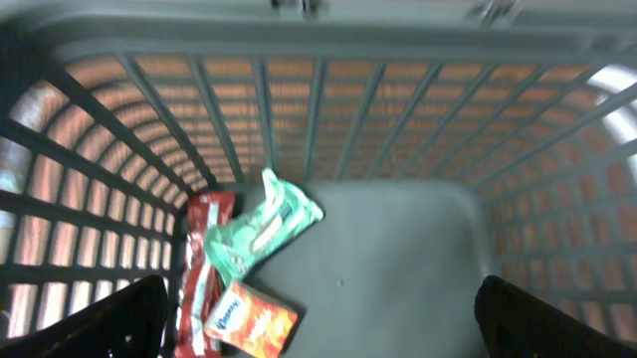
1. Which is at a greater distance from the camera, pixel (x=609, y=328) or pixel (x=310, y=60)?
My answer is pixel (x=609, y=328).
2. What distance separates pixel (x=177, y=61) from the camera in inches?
7.2 inches from the camera.
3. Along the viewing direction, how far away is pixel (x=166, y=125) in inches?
Roughly 9.5 inches from the viewpoint.
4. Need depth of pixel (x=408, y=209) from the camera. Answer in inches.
Close to 15.4 inches.
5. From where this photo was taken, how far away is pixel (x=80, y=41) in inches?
I'd say 6.4 inches.
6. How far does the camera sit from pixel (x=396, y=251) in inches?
Roughly 14.8 inches.
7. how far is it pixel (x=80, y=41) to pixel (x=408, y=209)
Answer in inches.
Roughly 13.4 inches.
